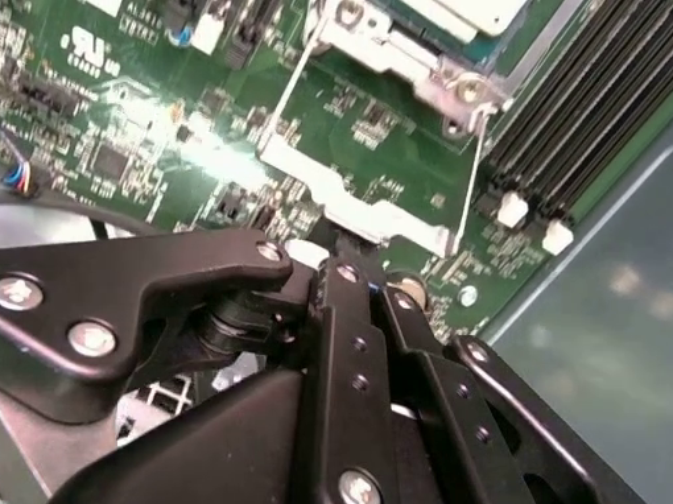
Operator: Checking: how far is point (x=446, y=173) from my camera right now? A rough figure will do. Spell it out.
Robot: Nineteen centimetres
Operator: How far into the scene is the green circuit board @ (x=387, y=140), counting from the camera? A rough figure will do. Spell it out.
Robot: Nineteen centimetres
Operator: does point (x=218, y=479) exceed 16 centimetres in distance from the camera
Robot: No
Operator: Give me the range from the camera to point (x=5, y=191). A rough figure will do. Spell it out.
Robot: Eighteen centimetres
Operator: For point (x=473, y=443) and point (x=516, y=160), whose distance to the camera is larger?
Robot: Point (x=516, y=160)
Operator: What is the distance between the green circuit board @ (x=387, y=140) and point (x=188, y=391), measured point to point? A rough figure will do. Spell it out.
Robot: Fourteen centimetres
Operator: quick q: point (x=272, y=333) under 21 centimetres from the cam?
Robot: Yes
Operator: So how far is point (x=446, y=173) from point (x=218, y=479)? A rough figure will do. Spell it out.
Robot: Fifteen centimetres
